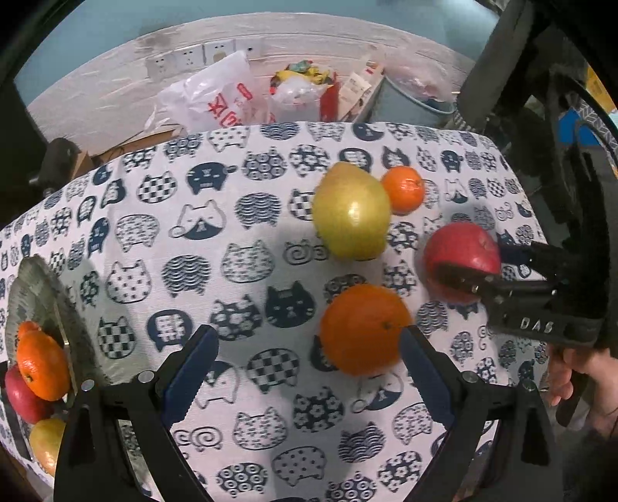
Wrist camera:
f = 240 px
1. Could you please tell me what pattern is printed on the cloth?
Dark blue-grey patterned cats on white
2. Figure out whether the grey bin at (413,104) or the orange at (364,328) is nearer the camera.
the orange
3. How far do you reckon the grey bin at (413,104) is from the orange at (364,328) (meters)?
0.640 m
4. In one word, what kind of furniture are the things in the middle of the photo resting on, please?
Table
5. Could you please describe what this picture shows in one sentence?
A gripper's jaws reach over a cloth-covered surface with several pieces of fruit on it, while another gripper at the right holds a red fruit and a dish of fruit sits at the left.
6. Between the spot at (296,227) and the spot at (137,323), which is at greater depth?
the spot at (296,227)
